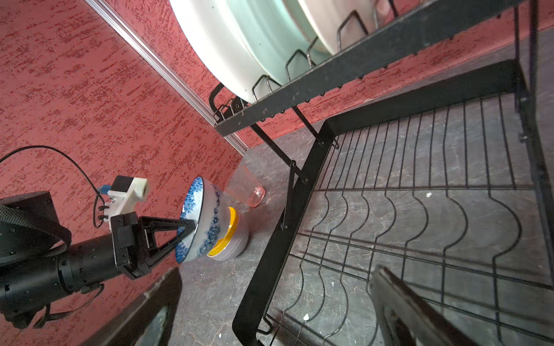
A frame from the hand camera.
Prompt: From the tips of the fingers, how far forward along the approach axis is the dish rack at <414, 195>, in millimeters? Roughly is fine. Leave out the unit.
Response: 157

Prompt: left or right of the jaws: the dish rack at <414, 195>
Response: right

Prompt: does the tool need to go right to center on the blue-white bowl at <205, 208>
Return a boolean.
Response: false

